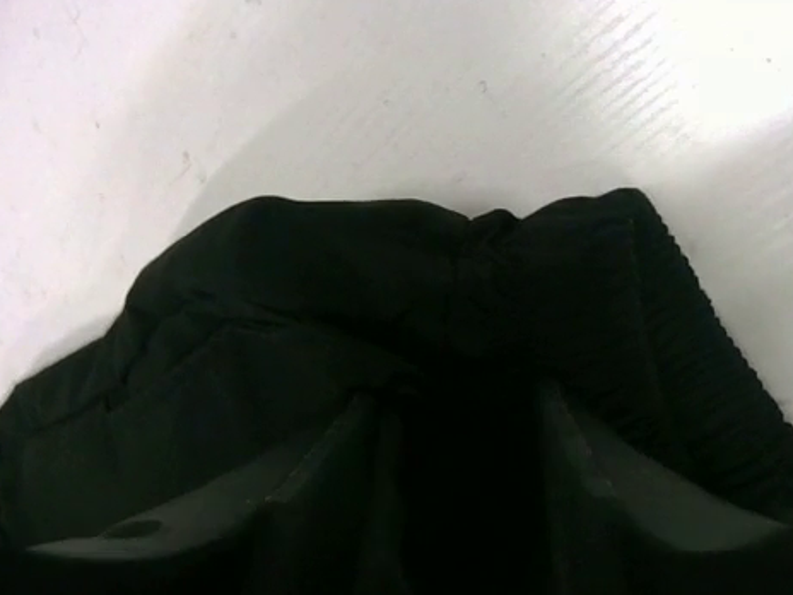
From the wrist camera view, is the bunched waistband seen at [703, 373] on the gripper's left side? Answer in JSON.

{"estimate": false}

what depth is the bunched waistband seen at [703, 373] at
Measure in mm. Answer in JSON.

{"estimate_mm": 150}

